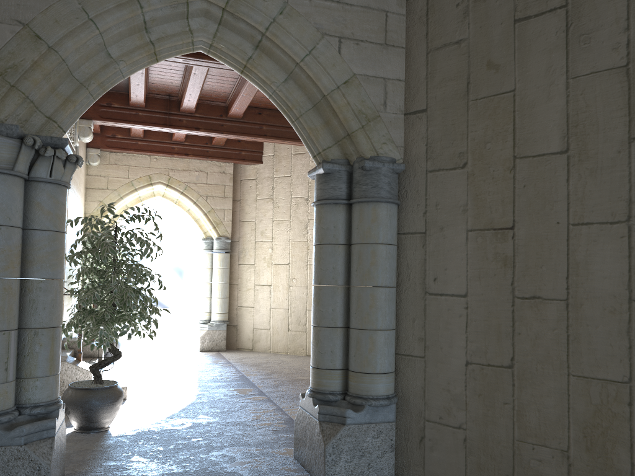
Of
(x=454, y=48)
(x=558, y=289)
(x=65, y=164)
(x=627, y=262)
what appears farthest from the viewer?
(x=454, y=48)

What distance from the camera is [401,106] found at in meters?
3.06

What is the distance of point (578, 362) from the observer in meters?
2.44

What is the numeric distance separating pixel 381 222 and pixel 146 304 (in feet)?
6.37

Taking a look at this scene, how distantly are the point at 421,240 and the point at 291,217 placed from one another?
5441 millimetres

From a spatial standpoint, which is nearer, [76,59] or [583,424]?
[583,424]

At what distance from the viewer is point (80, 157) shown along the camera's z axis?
8.98ft

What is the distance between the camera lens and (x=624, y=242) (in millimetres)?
2336

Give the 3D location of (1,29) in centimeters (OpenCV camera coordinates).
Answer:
(-141, -104, 245)

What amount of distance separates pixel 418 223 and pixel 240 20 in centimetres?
143

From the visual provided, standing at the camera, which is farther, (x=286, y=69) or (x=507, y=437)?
(x=286, y=69)

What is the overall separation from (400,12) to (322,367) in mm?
2034

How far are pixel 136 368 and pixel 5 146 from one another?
4.62m

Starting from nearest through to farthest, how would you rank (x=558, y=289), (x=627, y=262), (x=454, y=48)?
(x=627, y=262) → (x=558, y=289) → (x=454, y=48)

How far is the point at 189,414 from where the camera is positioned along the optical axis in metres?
4.37

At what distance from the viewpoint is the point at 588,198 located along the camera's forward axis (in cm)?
244

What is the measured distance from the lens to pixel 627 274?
2324mm

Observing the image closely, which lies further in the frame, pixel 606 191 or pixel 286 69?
pixel 286 69

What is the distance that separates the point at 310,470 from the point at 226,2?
98.9 inches

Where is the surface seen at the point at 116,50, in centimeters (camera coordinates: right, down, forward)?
(-101, -107, 274)

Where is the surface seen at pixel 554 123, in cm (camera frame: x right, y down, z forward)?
(111, -66, 256)

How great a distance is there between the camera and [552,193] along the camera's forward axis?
2551mm

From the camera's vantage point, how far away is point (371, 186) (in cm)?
298
